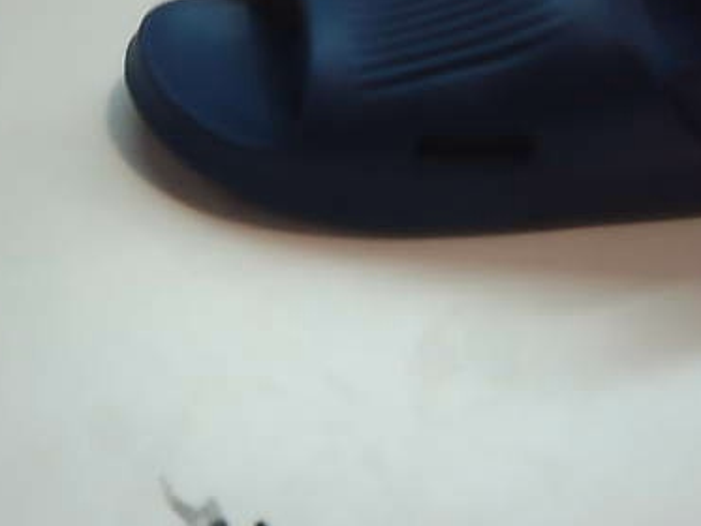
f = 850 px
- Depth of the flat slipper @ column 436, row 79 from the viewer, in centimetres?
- about 24.5 cm
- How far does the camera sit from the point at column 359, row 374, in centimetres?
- about 23.0 cm
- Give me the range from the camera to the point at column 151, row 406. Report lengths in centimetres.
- about 21.7 cm
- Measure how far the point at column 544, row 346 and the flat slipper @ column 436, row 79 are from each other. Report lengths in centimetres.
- about 8.2 cm
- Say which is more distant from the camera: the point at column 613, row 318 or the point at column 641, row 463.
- the point at column 613, row 318
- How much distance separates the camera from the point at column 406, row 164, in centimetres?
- about 25.2 cm
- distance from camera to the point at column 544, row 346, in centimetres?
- about 24.3 cm
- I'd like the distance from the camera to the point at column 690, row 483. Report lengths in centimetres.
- about 21.7 cm
